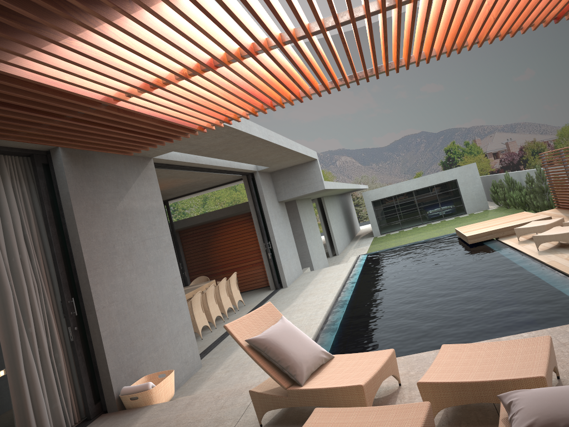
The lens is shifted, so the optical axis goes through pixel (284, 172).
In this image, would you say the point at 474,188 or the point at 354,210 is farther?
the point at 354,210

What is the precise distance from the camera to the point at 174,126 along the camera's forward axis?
5302mm

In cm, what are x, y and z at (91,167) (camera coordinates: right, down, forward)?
(-237, -6, 602)

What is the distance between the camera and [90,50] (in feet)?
9.71

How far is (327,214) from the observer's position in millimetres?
24349

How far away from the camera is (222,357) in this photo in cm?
764

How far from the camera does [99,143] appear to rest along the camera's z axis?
5.25 meters

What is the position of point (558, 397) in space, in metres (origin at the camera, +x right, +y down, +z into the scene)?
(1.24, 1.02, 2.22)

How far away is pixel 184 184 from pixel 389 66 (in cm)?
788

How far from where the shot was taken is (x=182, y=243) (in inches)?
740

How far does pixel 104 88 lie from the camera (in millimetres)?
3664

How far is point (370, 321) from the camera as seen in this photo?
7496mm

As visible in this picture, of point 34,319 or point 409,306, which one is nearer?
point 34,319

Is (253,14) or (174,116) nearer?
(253,14)

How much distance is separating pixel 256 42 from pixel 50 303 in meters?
3.75

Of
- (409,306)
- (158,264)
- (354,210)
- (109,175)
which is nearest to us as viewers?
(109,175)

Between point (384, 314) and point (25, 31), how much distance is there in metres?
6.64

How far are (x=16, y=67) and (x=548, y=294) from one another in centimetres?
658

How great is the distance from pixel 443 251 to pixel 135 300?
862cm

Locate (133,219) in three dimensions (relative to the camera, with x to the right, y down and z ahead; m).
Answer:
(-2.04, 0.64, 6.63)

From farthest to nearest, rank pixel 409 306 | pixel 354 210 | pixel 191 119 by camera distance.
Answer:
pixel 354 210 → pixel 409 306 → pixel 191 119

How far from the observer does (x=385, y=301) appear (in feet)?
28.2

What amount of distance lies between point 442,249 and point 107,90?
10878 mm
